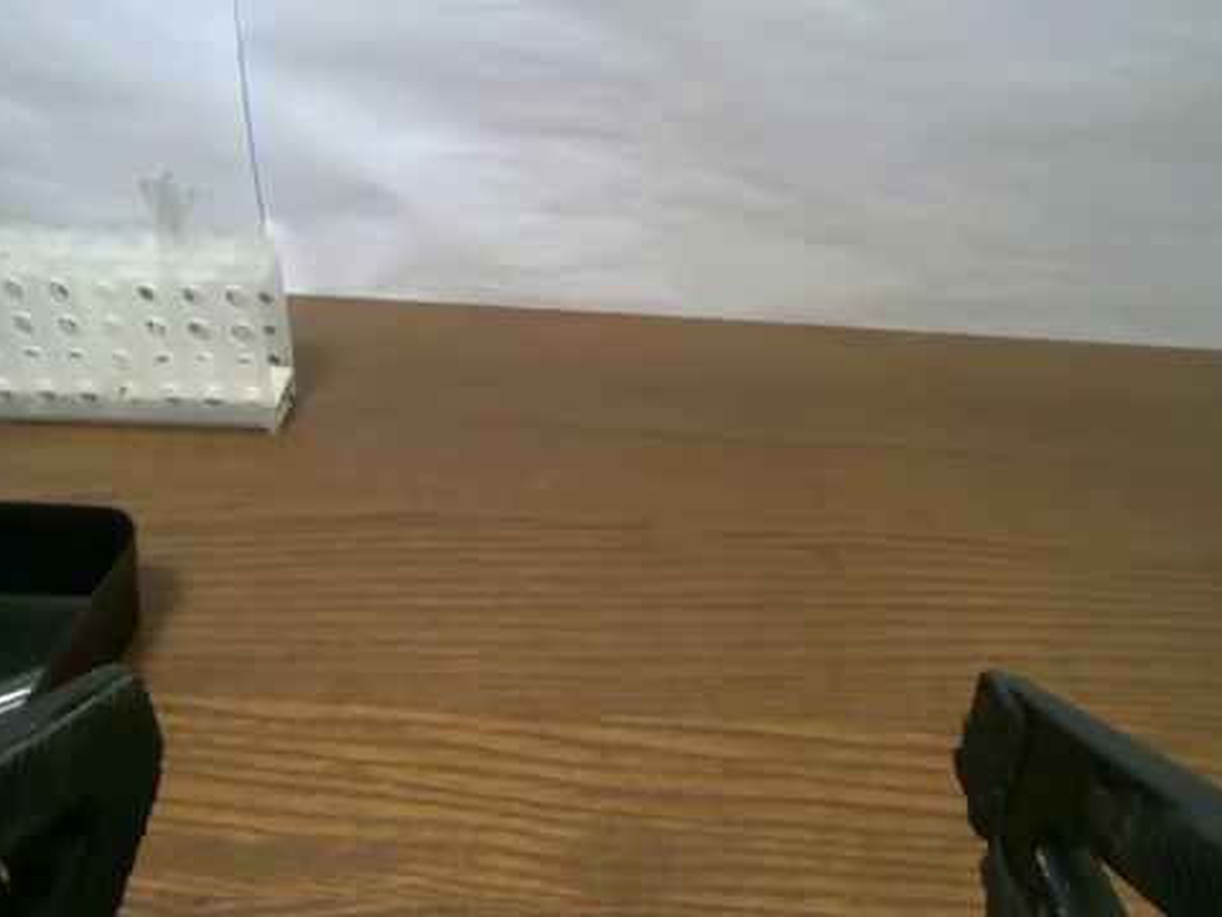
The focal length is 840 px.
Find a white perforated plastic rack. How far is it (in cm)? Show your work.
Position in the image: (82, 322)
Endpoints: (90, 419), (95, 231)
Span in pixels = √((95 - 90)² + (419 - 231)²) = 188 px
True span ≈ 10.2 cm
Depth = focal length × true span / span in pixels = 840 × 10.2 / 188 = 45.6 cm
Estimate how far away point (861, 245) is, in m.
0.60
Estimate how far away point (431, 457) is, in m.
0.45
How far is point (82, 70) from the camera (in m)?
0.54
